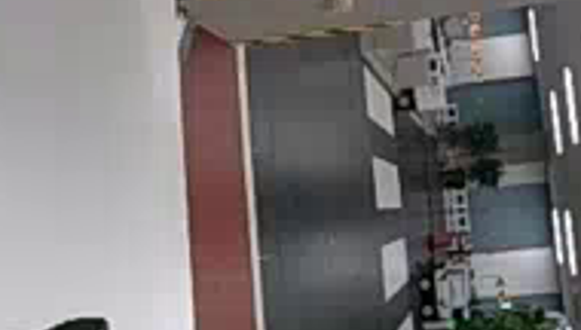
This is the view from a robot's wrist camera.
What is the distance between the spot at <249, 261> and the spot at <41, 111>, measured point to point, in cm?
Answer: Approx. 269.9 cm
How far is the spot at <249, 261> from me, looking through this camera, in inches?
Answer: Approx. 122.2 in
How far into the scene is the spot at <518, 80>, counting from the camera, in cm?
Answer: Approx. 981.7 cm
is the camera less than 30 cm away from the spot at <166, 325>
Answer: No
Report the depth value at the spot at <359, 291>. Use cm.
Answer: Approx. 562.5 cm
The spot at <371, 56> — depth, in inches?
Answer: Approx. 283.5 in
